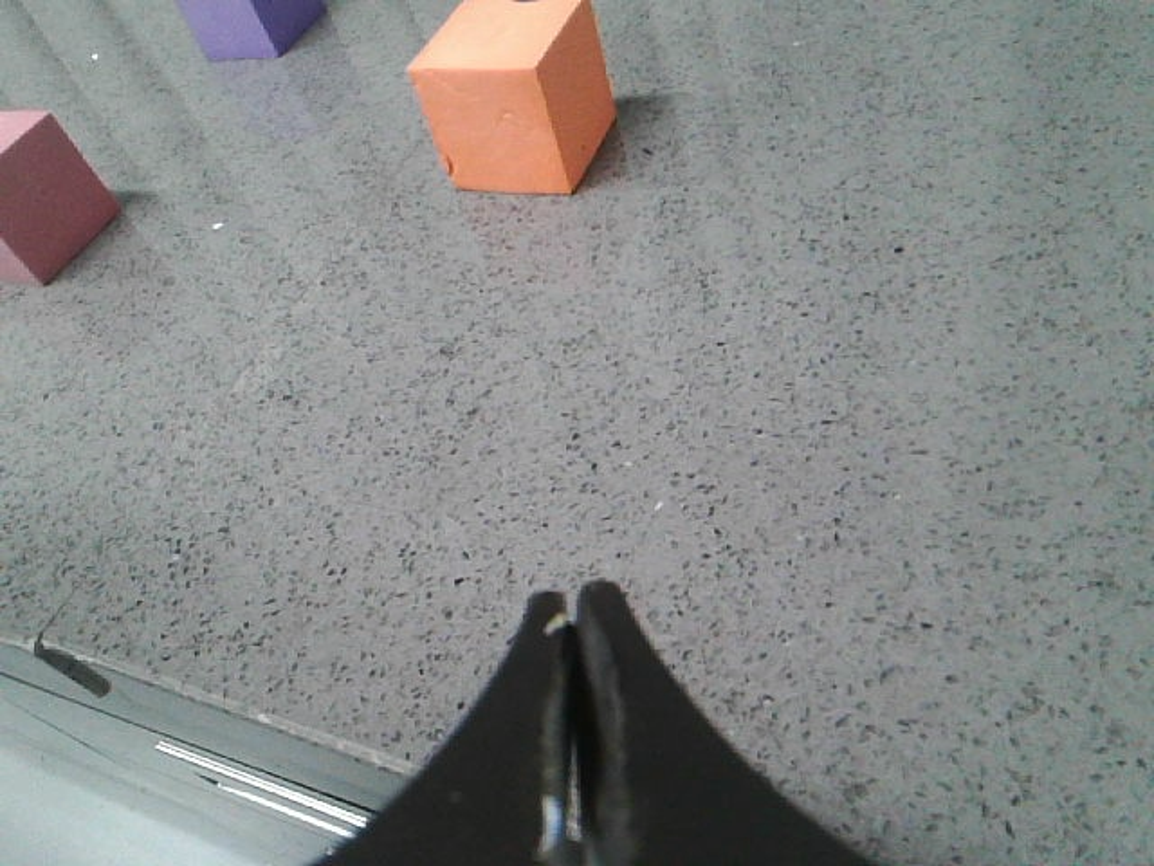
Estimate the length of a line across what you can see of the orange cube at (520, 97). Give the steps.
Actual span: about 8.4 cm
Edge pixels: (417, 97), (612, 97)
Apparent span = 612 - 417 = 195 px
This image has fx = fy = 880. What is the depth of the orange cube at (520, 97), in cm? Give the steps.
Depth = focal length * actual span / apparent span = 880 * 8.4 / 195 = 37.9 cm
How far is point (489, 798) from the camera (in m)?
0.069
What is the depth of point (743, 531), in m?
0.244
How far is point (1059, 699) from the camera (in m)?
0.196
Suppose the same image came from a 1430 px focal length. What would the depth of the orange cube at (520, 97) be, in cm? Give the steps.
Depth = focal length * actual span / apparent span = 1430 * 8.4 / 195 = 61.6 cm
